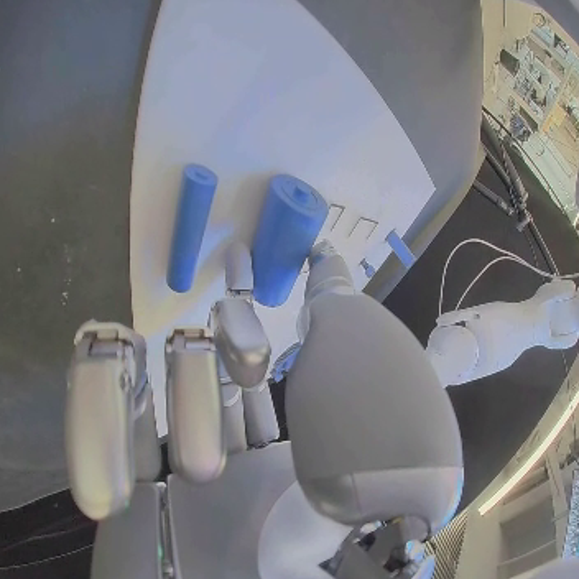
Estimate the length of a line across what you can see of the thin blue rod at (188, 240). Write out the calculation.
Real size ≈ 5.0 cm
Opposite edges: (180, 292), (201, 167)
Size in pixels = √((201 - 180)² + (292 - 167)²) = 127 px
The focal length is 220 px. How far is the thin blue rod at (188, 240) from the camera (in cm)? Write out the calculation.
Distance from the camera = focal length · real size / size in pixels = 220 · 5.0 / 127 = 8.7 cm
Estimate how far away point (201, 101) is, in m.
0.066
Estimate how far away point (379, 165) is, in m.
0.160
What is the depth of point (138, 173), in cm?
6.9
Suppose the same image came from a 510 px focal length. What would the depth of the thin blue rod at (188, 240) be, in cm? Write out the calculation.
Distance from the camera = focal length · real size / size in pixels = 510 · 5.0 / 127 = 20.1 cm
